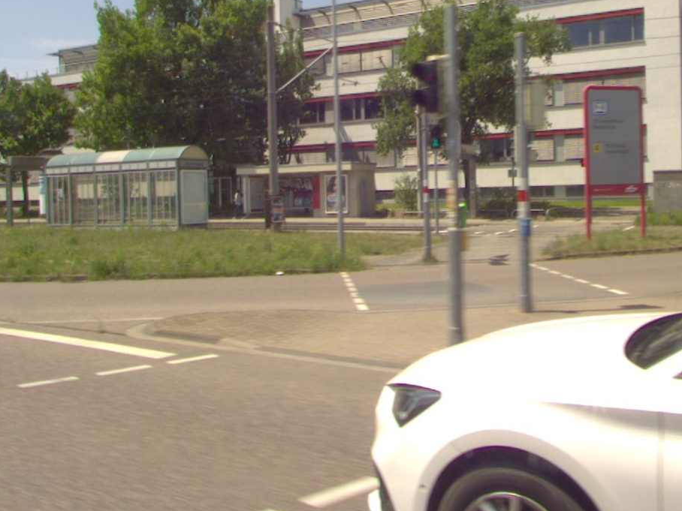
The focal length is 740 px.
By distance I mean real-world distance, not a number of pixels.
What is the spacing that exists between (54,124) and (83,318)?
1777 inches

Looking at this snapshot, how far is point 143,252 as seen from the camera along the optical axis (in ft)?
63.8

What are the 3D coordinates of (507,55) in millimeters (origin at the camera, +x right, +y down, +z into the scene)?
(7597, -8761, 32609)

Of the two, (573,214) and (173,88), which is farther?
(173,88)

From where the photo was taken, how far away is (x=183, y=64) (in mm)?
40178

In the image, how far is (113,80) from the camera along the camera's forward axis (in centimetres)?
4127

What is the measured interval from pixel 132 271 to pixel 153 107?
29701 millimetres

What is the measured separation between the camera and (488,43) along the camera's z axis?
106 feet

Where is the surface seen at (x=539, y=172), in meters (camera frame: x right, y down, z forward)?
(12.05, -4.78, 43.56)

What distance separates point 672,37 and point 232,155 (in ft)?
85.2

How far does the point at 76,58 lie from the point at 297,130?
32.2m

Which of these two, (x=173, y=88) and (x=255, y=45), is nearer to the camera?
(x=255, y=45)

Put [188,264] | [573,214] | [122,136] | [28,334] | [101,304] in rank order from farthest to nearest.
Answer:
[122,136]
[573,214]
[188,264]
[101,304]
[28,334]

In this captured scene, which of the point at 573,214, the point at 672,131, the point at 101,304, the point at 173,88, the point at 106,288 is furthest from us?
the point at 173,88

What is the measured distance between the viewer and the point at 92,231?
27.1 m

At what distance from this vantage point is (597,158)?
1764cm

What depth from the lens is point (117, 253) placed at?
63.2 feet

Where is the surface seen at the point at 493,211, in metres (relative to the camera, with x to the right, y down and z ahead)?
(7.16, -1.95, 33.98)

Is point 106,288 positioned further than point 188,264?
No

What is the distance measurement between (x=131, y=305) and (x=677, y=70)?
36.4m

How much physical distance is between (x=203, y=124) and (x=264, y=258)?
98.6 feet

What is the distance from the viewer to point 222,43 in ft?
132

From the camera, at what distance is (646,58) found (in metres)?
39.7
